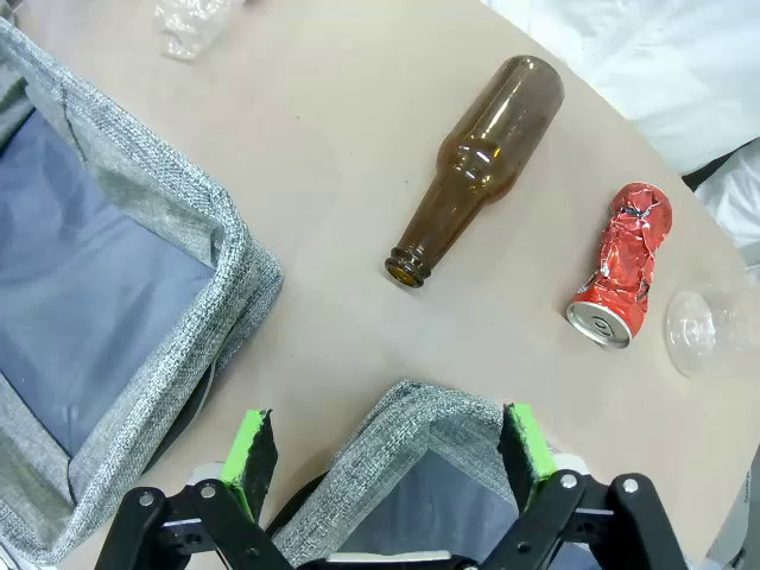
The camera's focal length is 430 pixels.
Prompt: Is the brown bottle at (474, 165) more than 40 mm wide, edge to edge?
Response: yes

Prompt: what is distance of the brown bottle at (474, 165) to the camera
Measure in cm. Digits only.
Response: 25.3

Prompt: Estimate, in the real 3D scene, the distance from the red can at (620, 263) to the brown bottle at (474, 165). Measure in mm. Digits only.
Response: 128

